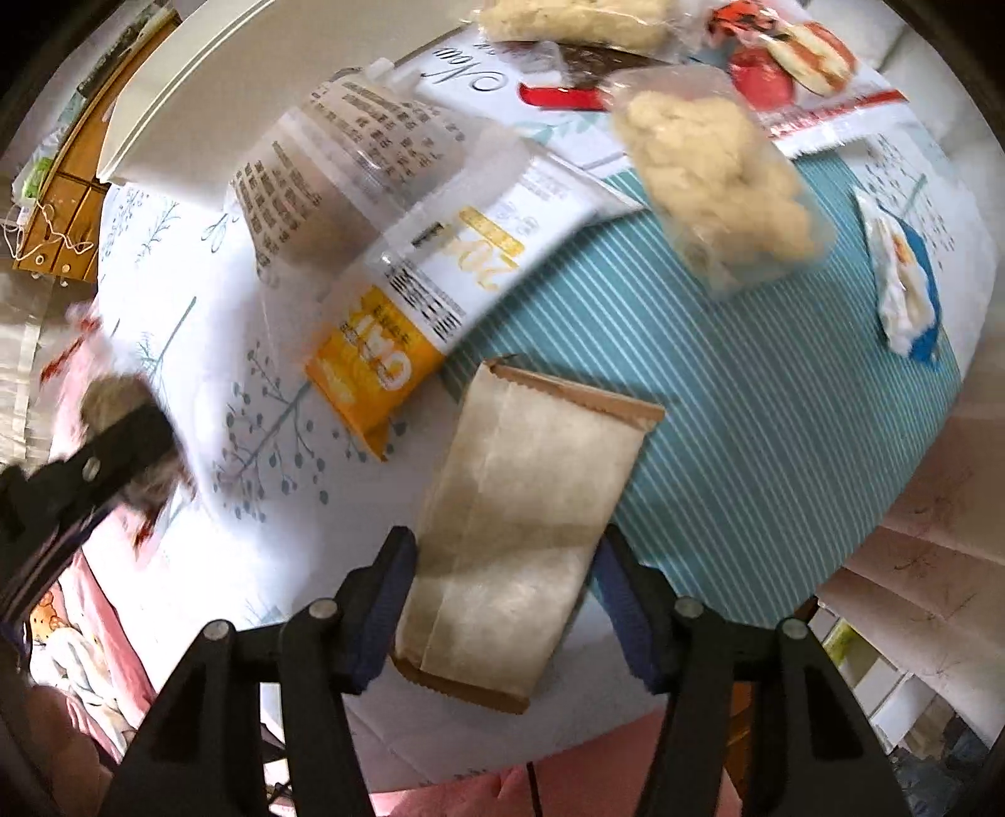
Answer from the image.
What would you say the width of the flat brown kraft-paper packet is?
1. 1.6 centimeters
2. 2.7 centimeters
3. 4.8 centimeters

3. 4.8 centimeters

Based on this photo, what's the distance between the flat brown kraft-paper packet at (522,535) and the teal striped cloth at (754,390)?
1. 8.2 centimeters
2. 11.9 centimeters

1. 8.2 centimeters

